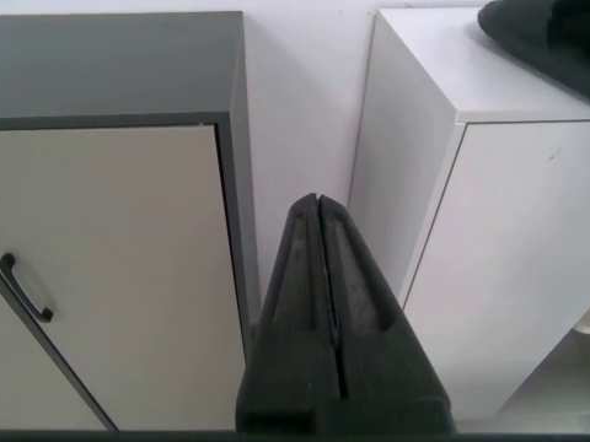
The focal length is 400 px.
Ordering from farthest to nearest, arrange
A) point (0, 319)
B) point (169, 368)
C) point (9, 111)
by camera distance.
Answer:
point (169, 368) > point (0, 319) > point (9, 111)

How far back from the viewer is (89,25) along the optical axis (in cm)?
48.1

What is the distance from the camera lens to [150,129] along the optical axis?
32.9 cm

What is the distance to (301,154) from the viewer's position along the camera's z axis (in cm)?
75.6

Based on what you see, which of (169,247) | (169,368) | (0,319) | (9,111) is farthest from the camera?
(169,368)

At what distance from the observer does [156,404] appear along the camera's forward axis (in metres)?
0.70

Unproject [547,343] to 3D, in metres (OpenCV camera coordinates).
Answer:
(0.400, 0.195, 0.644)

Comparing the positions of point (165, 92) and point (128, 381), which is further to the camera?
point (128, 381)

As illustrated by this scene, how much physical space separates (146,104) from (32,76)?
0.13 m

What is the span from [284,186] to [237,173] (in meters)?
0.41

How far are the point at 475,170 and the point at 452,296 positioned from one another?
0.661 feet

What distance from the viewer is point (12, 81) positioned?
36.0 centimetres

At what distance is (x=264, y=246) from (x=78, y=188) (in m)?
0.58

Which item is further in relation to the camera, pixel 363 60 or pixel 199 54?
pixel 363 60

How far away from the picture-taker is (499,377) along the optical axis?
0.73 m

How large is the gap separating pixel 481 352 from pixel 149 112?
1.971 ft

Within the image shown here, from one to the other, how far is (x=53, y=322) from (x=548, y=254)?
61.6 cm

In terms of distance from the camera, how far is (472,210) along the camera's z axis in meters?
0.41

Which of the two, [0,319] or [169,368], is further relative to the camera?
[169,368]

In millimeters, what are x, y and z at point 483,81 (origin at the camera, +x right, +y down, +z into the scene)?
(177, -131, 385)

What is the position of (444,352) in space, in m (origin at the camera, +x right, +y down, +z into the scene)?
(0.229, 0.205, 0.625)

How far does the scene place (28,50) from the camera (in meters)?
0.41

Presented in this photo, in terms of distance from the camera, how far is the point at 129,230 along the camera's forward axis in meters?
0.40
